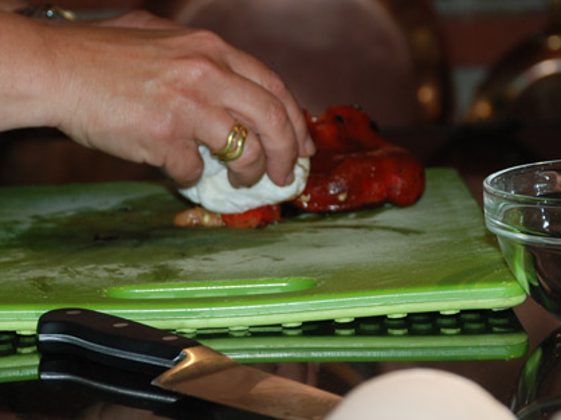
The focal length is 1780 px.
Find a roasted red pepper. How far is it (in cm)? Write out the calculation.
Position in the image: (336, 173)
Opposite edges: (177, 224), (408, 152)
Span in pixels = √((408 - 177)² + (224 - 152)²) = 242 px
Actual span ≈ 16.9 cm
Distance from the camera = focal length · actual span / span in pixels = 1780 · 16.9 / 242 = 124.3 cm
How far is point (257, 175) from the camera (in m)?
1.194
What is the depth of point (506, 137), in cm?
147.2
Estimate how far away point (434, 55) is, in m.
1.874
